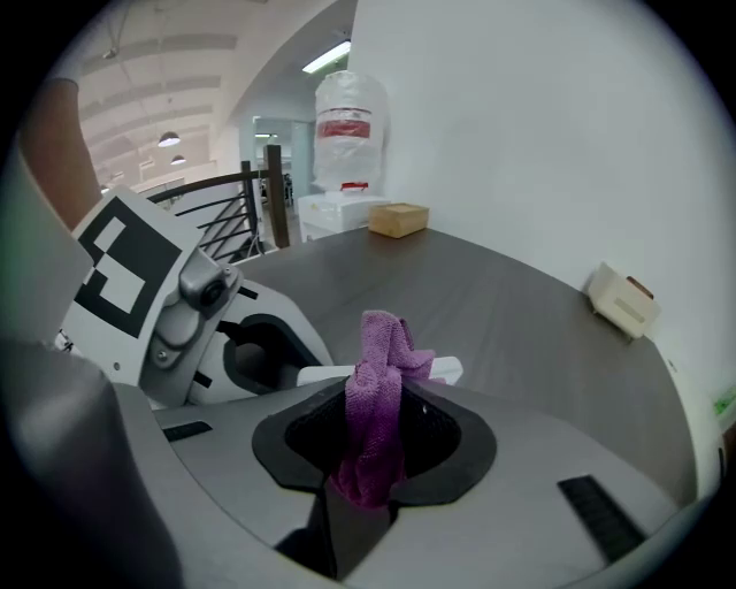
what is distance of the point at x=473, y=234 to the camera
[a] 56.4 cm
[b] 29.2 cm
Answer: [a]
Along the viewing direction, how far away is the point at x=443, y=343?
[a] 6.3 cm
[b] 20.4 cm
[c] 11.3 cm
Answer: [b]
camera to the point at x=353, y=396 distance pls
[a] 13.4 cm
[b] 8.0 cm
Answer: [b]
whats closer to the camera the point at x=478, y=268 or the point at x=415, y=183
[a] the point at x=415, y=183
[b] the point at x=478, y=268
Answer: [b]
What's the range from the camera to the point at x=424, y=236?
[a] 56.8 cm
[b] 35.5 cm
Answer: [a]
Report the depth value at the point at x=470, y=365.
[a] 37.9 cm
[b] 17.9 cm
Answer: [b]
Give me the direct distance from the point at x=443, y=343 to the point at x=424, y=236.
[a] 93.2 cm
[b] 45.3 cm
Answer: [b]
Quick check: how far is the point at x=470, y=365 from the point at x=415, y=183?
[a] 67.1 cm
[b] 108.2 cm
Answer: [a]
